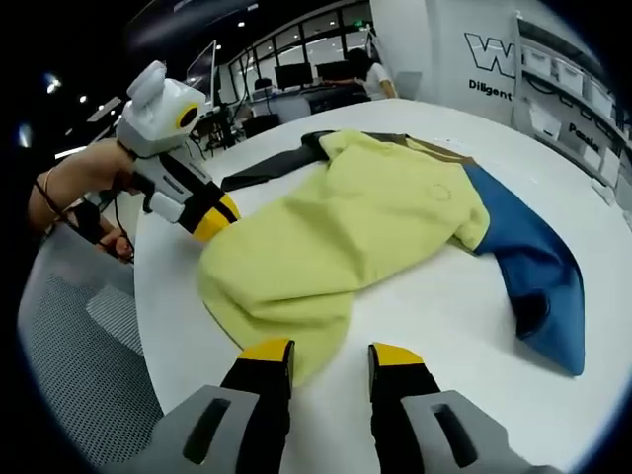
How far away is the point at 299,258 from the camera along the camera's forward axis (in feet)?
0.53

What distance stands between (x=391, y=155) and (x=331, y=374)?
11.32 inches

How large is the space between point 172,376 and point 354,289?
165 millimetres

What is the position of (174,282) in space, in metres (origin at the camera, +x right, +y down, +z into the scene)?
(-0.164, 0.038, 0.177)

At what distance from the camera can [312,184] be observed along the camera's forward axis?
0.24 metres

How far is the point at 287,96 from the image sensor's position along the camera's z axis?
1.78 m

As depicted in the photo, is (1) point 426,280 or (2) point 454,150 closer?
(1) point 426,280

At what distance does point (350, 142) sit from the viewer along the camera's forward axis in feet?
0.87

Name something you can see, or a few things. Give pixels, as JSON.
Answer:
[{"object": "grey mesh chair", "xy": [70, 347]}, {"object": "blue sleeve", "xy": [533, 268]}]

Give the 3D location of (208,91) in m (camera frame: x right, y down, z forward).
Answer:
(-0.348, -0.458, 0.407)

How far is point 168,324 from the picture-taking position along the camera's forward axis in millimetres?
142

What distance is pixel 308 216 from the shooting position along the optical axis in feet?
0.60

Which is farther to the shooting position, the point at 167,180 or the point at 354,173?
the point at 354,173

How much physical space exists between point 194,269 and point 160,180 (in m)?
0.10

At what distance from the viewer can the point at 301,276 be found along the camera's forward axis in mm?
149

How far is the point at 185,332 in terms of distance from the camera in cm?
13.7

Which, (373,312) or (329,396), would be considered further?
(373,312)

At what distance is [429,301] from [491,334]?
57mm
